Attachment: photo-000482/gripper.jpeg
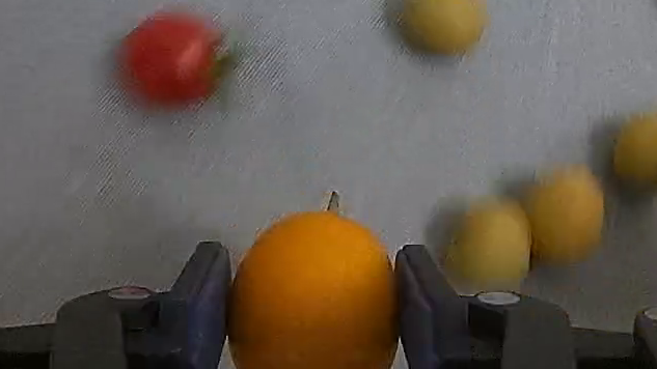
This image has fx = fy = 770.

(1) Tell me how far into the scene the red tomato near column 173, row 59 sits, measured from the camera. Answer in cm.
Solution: ~23.2 cm.
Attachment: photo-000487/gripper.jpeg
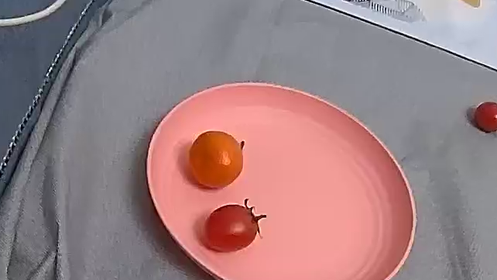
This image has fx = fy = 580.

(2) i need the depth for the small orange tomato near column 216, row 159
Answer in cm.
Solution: ~39.6 cm.
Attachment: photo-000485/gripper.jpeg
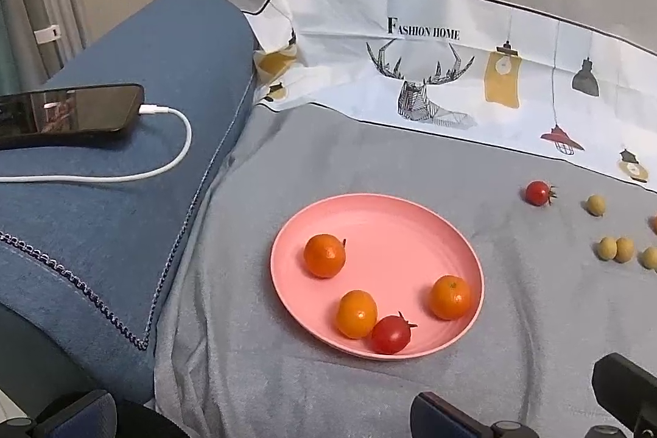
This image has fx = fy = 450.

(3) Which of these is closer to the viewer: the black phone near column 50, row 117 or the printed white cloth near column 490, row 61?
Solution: The black phone.
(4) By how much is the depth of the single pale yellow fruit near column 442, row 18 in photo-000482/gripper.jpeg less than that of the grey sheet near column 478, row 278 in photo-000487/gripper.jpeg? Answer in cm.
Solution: 16.6 cm.
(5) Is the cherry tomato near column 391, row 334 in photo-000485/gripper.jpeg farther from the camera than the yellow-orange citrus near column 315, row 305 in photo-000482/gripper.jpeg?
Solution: Yes.
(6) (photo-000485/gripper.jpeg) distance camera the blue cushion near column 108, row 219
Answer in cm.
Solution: ~30.3 cm.
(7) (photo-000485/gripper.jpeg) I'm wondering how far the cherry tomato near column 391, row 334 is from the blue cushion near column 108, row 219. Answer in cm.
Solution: ~23.4 cm.
